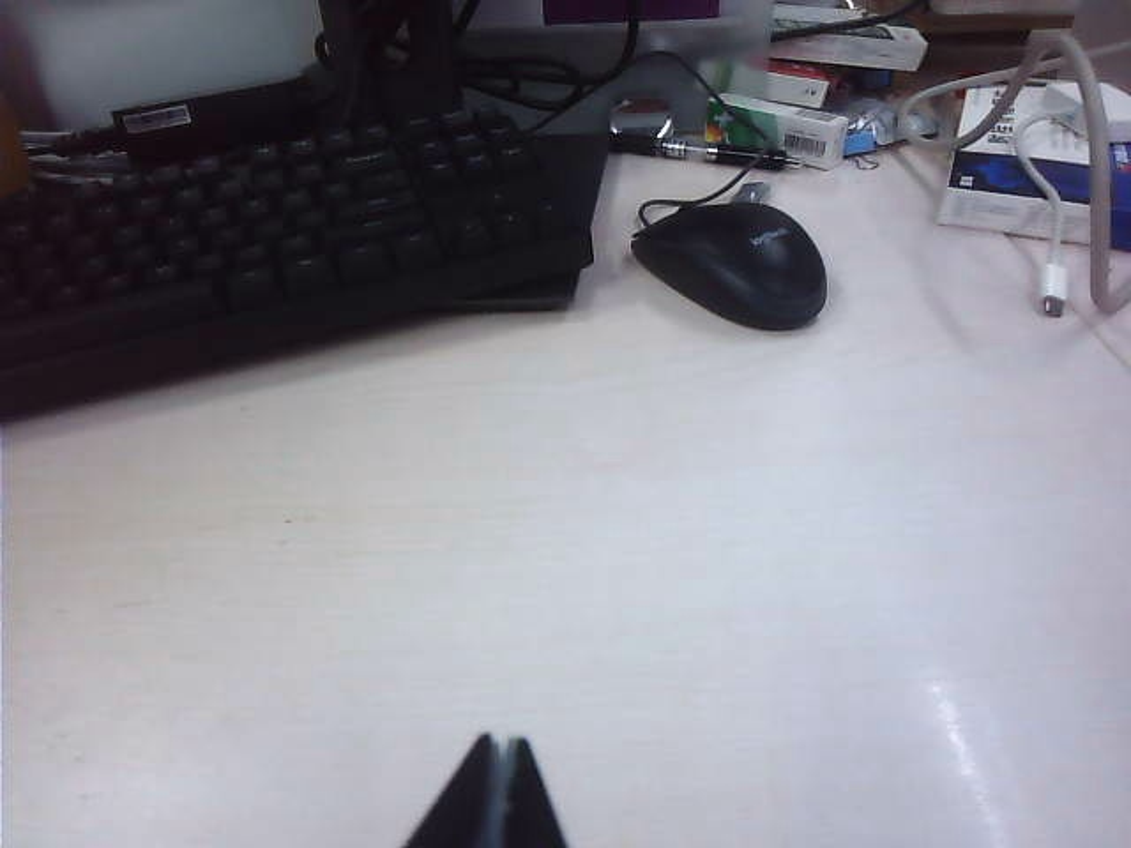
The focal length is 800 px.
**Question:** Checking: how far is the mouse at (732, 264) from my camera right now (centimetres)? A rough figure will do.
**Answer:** It's about 36 cm away.

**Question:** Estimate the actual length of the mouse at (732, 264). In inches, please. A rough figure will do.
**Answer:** 3 in, roughly.

